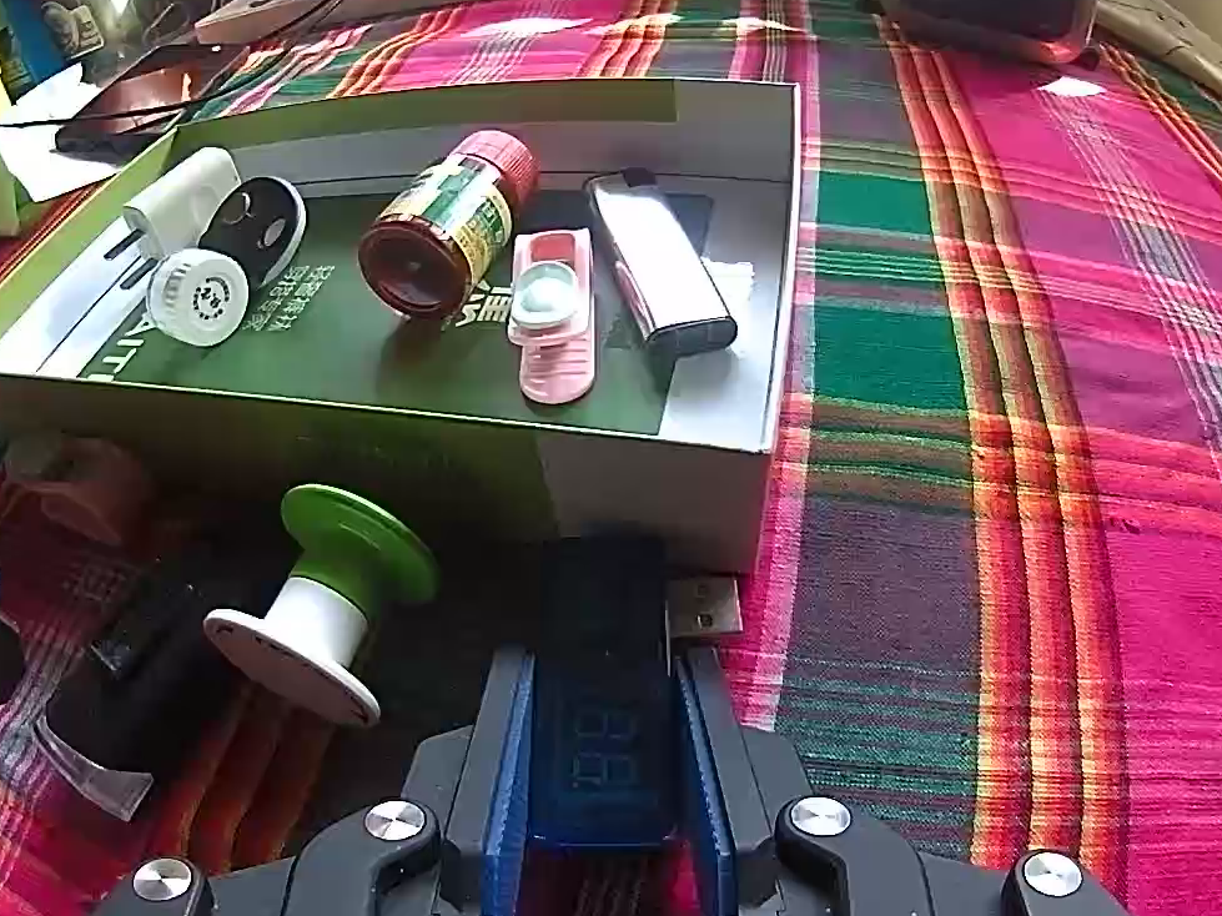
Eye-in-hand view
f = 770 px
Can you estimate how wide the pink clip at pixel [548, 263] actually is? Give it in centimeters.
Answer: 1.8 cm
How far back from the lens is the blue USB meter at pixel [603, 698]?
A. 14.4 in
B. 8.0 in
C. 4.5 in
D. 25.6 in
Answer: C. 4.5 in
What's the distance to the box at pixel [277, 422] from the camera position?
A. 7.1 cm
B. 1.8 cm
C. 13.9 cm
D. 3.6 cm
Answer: C. 13.9 cm
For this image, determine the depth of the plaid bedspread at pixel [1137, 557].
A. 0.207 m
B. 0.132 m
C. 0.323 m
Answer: B. 0.132 m
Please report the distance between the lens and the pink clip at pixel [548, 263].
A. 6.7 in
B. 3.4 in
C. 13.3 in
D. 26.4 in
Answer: A. 6.7 in
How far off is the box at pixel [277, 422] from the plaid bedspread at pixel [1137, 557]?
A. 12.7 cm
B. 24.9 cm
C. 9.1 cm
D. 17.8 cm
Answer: D. 17.8 cm
